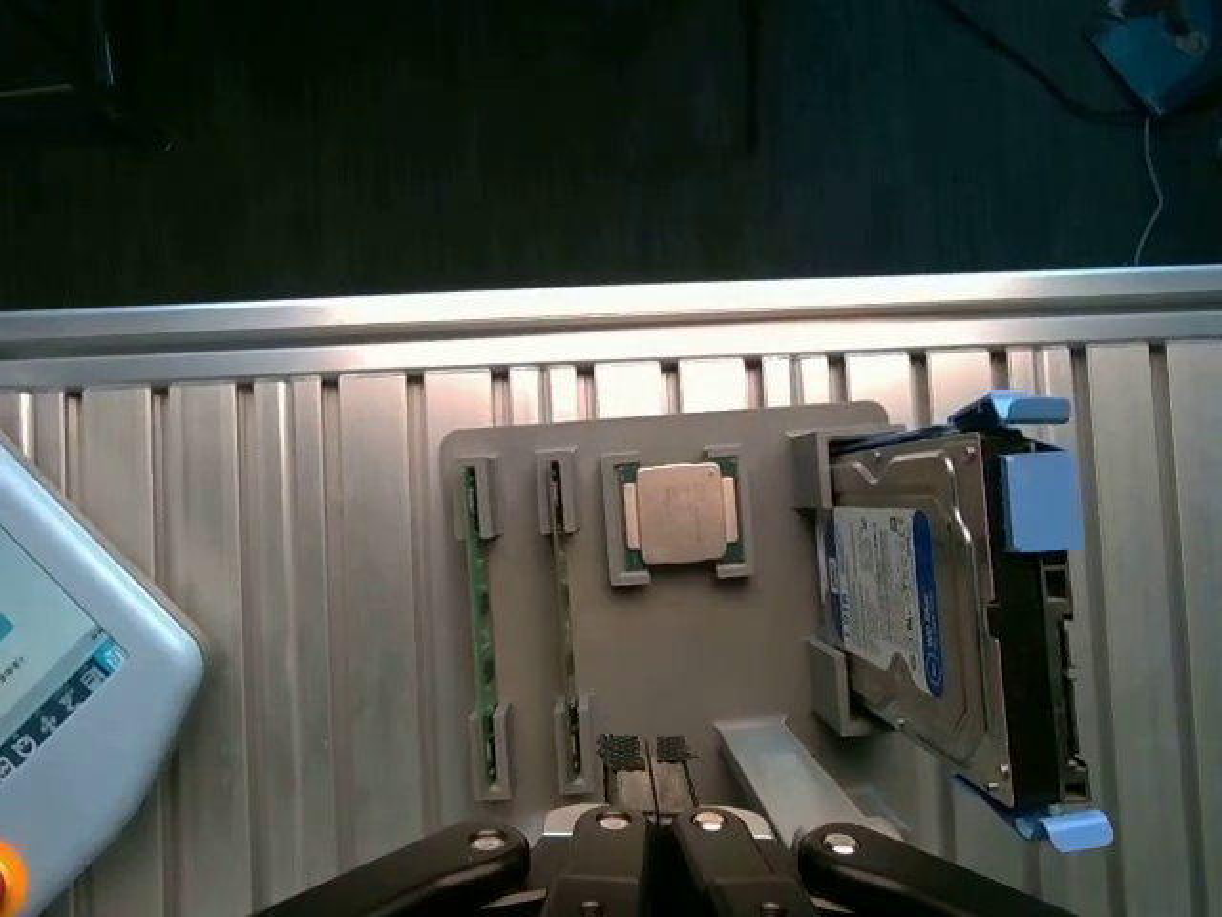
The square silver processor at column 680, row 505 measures 3.9cm across.
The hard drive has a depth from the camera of 22.2cm.
